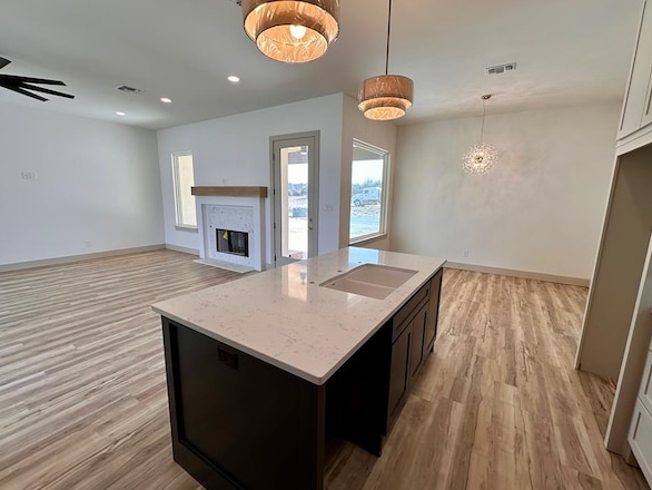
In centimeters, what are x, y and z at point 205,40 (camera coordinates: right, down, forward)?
(-112, -189, 268)

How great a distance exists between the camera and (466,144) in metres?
5.14

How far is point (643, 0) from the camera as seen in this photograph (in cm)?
201

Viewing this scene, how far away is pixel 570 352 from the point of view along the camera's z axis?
8.77ft

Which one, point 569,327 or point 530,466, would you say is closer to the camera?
point 530,466

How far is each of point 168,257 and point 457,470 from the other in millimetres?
6294

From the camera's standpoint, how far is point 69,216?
5517 mm

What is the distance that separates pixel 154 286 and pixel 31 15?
3145 millimetres

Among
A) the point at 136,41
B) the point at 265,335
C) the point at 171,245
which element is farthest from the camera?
the point at 171,245

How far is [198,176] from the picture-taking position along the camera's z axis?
19.8 ft

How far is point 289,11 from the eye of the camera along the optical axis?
1094 mm

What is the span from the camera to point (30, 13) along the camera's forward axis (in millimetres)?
2307

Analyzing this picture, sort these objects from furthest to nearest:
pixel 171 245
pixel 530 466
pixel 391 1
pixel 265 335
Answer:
pixel 171 245
pixel 391 1
pixel 530 466
pixel 265 335

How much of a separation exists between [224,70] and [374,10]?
190cm

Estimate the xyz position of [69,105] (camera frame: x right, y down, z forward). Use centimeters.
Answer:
(-422, -229, 473)

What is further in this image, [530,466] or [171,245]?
[171,245]

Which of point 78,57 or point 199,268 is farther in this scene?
point 199,268

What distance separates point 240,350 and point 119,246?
21.9 ft

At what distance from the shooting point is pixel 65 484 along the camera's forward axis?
54.7 inches

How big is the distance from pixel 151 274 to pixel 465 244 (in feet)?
18.5

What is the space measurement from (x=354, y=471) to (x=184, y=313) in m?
1.19

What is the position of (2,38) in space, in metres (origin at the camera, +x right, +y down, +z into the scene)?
(-3.01, -1.92, 2.68)

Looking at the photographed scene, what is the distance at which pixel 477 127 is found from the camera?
5.02m
